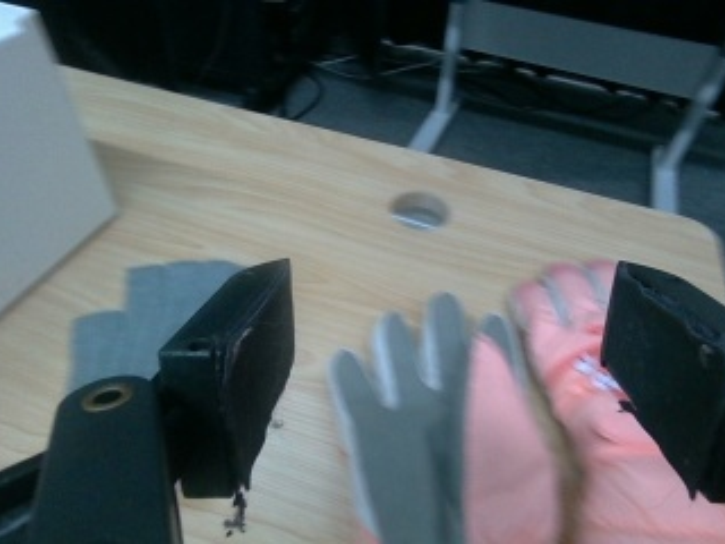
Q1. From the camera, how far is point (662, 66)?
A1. It's about 1.353 m away.

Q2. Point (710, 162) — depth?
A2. Roughly 1.600 m.

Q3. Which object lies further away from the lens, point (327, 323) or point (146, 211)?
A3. It would be point (146, 211).

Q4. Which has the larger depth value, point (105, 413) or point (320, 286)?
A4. The more distant is point (320, 286).

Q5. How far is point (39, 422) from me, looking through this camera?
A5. About 0.280 m.

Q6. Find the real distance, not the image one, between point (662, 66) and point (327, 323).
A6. I'd say 1.495 m.

